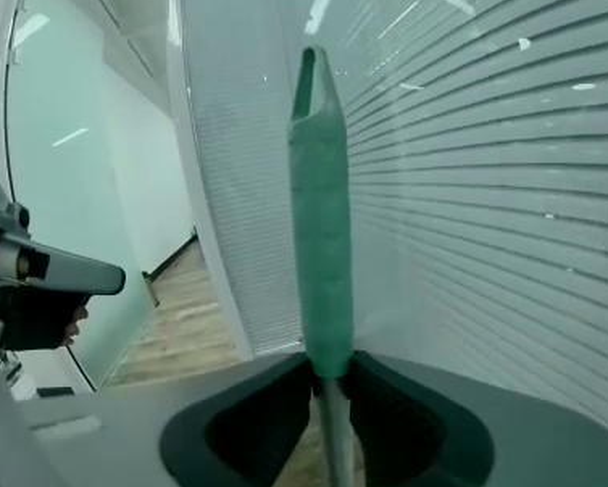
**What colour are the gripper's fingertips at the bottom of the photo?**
Black

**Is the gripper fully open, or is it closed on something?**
The gripper is closed on the object between its fingers.

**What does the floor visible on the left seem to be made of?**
Wood or wood-look planks

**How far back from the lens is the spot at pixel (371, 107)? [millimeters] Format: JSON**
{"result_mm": 399}

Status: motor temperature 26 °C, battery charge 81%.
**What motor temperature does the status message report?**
The reported motor temperature is 26 °C.

